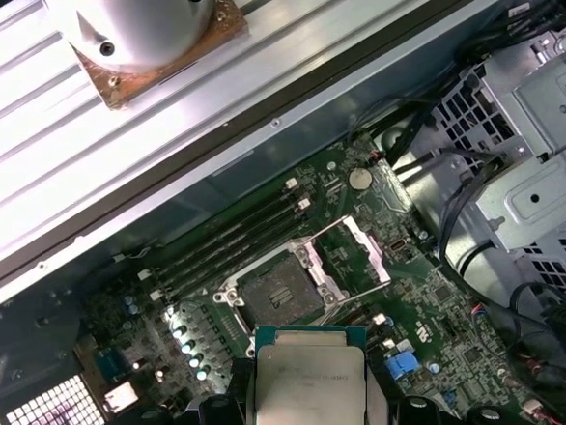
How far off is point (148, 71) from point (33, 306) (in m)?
0.231

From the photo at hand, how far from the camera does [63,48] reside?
0.380 metres

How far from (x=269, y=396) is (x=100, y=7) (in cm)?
30.2

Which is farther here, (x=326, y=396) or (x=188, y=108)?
(x=188, y=108)

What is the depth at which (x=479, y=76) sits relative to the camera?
26.8 cm

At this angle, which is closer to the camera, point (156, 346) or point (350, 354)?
point (350, 354)

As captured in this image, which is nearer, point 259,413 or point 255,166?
point 259,413

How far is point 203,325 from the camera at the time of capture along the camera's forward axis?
324 mm

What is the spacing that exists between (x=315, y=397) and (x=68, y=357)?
0.224 m

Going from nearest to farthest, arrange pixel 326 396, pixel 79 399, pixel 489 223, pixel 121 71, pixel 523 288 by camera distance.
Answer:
pixel 326 396 → pixel 489 223 → pixel 79 399 → pixel 523 288 → pixel 121 71

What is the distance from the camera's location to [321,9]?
0.377 metres

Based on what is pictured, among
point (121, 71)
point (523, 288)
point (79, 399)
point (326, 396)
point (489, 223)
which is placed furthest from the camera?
point (121, 71)

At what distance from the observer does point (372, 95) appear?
25.9 centimetres

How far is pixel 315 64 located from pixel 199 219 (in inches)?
7.24

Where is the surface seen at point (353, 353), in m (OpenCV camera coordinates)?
(0.028, 0.055, 0.149)

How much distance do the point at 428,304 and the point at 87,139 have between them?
35.0 cm

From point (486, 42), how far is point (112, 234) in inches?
10.79

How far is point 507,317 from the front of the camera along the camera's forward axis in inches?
13.21

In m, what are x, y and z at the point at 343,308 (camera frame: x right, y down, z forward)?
(0.052, 0.083, 0.330)

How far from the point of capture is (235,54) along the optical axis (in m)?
0.375

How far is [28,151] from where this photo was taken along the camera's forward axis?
1.207ft

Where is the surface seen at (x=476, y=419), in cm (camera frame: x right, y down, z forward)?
(5.3, 5.7, 10.1)

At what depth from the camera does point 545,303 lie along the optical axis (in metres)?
0.343
